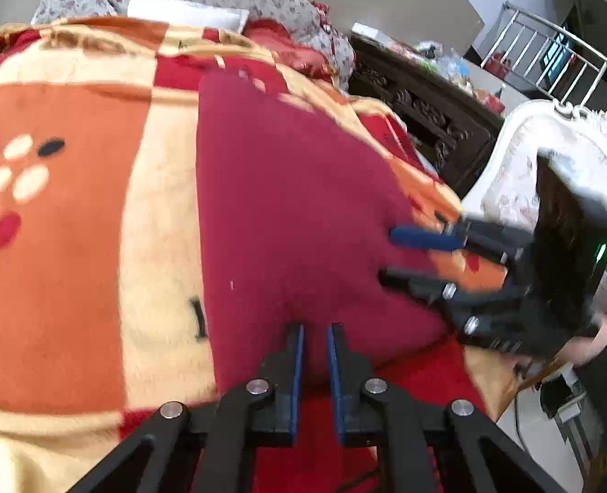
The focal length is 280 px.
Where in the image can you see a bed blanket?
[65, 234]

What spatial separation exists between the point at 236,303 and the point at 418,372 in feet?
0.42

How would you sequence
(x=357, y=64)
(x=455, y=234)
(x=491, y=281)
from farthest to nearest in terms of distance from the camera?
1. (x=357, y=64)
2. (x=491, y=281)
3. (x=455, y=234)

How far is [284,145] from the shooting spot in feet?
0.61

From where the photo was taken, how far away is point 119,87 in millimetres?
224

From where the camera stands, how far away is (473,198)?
26.99 inches

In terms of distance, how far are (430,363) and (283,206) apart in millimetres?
149

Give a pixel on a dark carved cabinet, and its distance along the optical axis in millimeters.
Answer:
(425, 110), 994 millimeters

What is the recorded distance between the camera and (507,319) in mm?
138

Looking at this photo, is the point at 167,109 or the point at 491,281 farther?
the point at 491,281

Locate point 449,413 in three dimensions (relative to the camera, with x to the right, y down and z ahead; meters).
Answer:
(0.040, 0.046, 0.059)

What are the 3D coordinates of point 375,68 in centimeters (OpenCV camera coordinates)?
(34.8, -89.0, 115.1)

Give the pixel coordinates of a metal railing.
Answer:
[589, 70]

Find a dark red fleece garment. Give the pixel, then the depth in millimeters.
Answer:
(288, 206), 160 millimeters

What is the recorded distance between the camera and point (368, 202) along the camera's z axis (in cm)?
21.1

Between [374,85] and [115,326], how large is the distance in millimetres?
1420

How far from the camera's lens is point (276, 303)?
0.13 m

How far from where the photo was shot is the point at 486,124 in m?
0.79

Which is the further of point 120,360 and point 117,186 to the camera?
point 117,186

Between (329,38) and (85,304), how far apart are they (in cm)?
126.2

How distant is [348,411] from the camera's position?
0.219ft

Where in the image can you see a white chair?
(557, 151)
